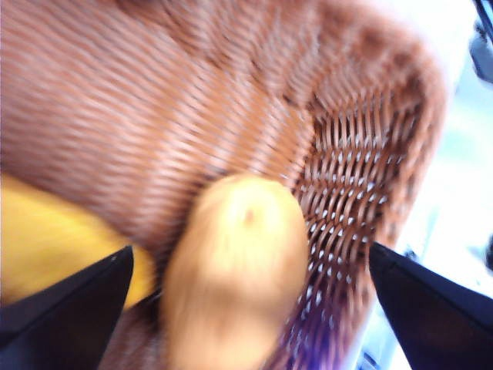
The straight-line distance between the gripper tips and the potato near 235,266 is 2.1 in.
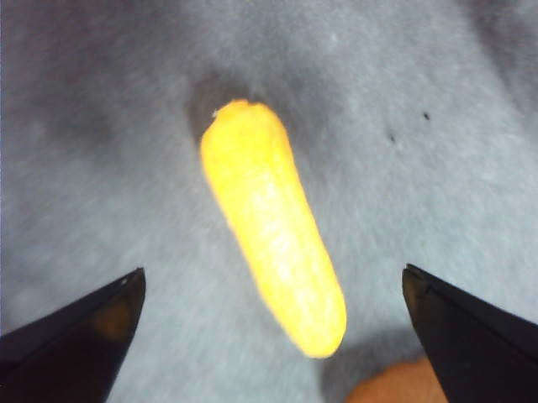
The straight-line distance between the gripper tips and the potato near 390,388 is 5.6 in.
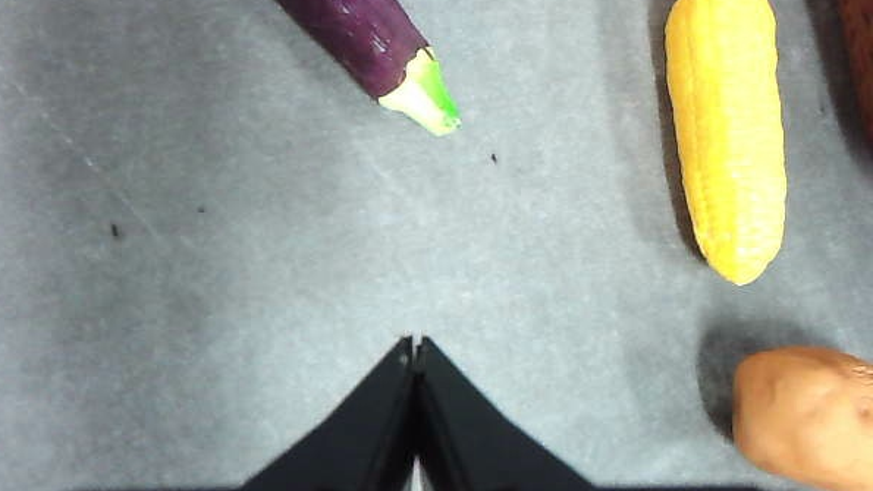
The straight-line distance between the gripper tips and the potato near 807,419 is 7.9 in.
